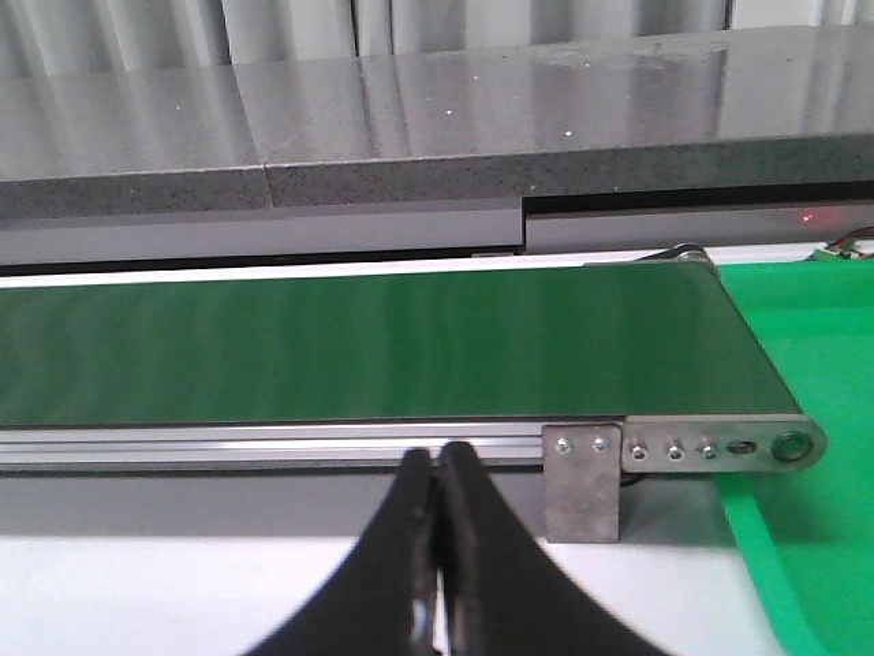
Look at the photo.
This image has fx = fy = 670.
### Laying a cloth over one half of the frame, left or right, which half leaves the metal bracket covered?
right

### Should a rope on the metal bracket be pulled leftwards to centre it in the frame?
yes

